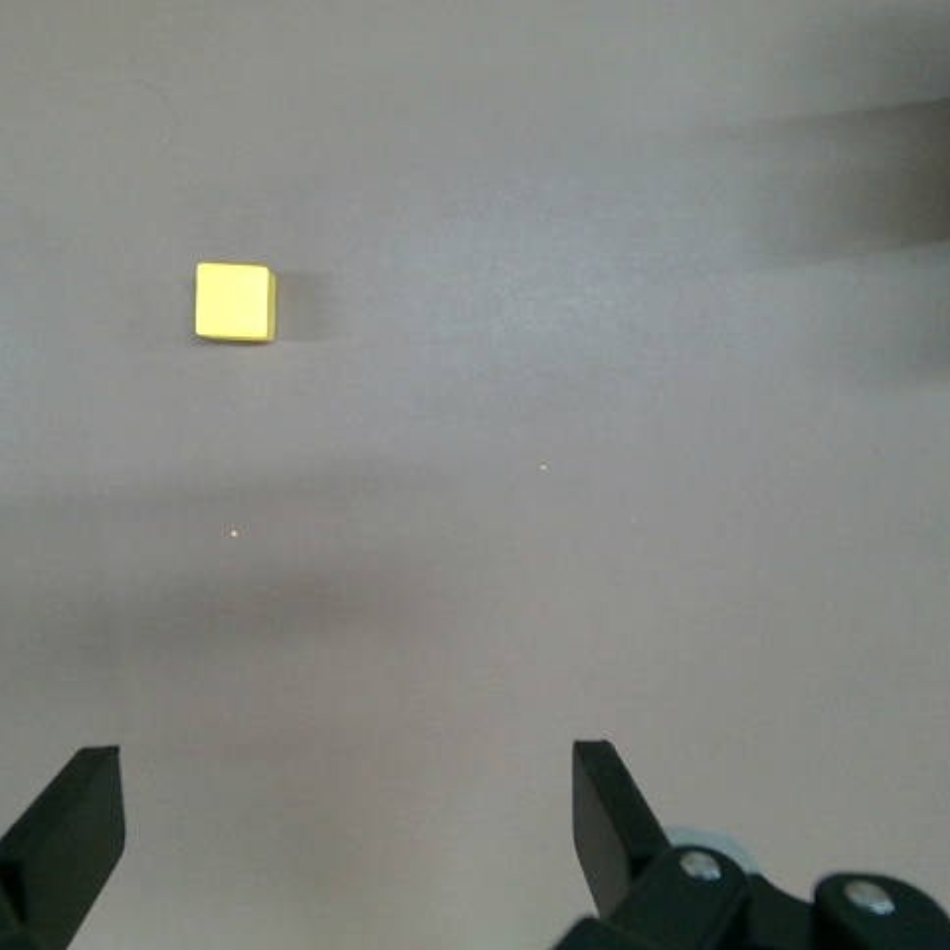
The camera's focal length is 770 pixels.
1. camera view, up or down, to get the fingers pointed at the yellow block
Up.
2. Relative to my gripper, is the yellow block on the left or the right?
Left.
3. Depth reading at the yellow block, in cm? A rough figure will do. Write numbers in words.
Fifty-three centimetres.
